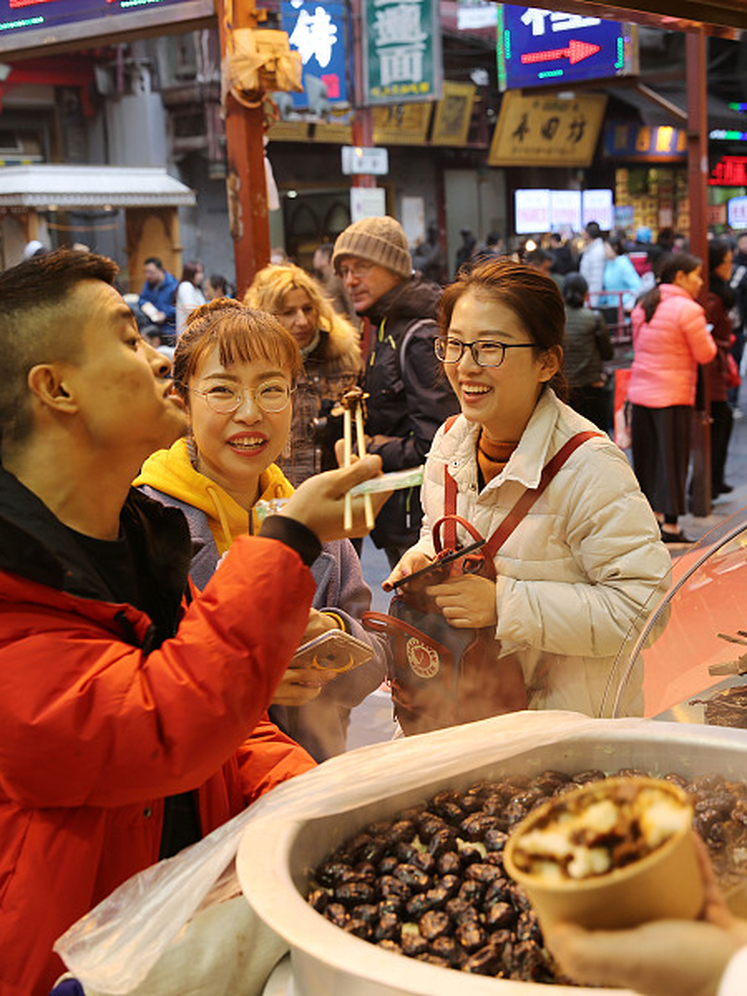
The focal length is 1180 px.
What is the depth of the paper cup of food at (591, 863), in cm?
91.3
